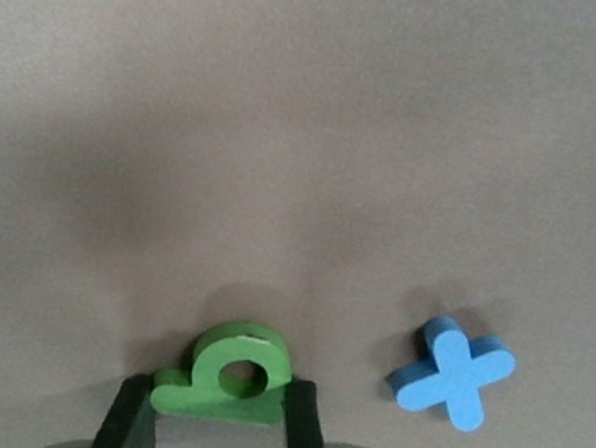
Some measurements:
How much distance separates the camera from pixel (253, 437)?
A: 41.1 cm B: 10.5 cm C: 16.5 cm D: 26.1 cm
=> C
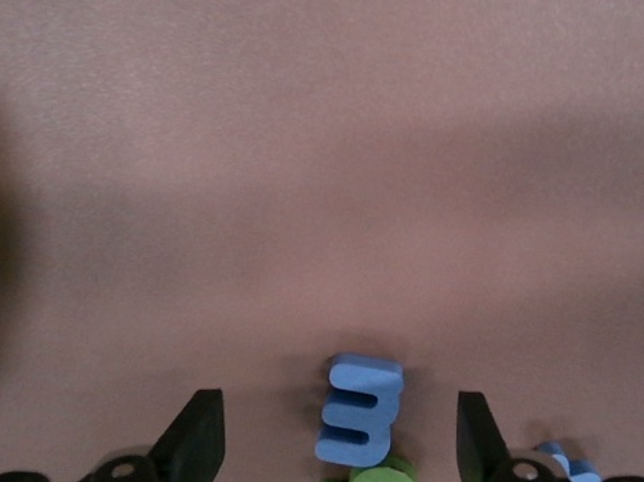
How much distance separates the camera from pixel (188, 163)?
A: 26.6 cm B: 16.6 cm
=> B
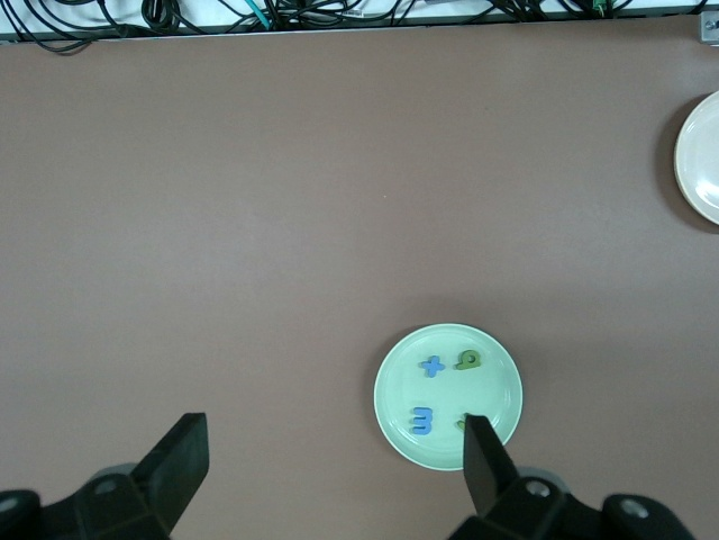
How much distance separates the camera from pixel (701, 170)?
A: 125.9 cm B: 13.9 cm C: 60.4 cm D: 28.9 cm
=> C
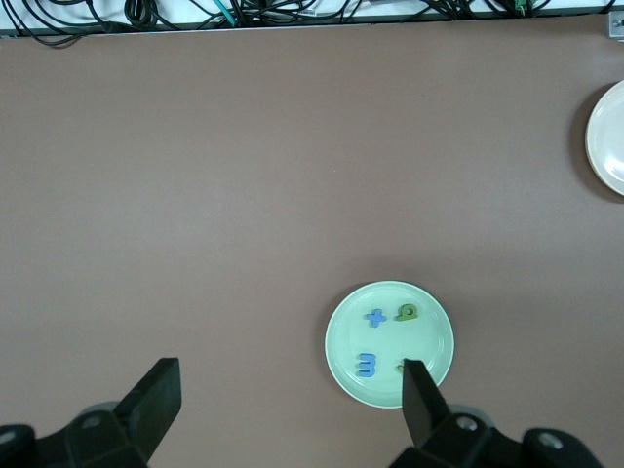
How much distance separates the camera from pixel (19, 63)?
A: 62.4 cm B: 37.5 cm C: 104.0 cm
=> A
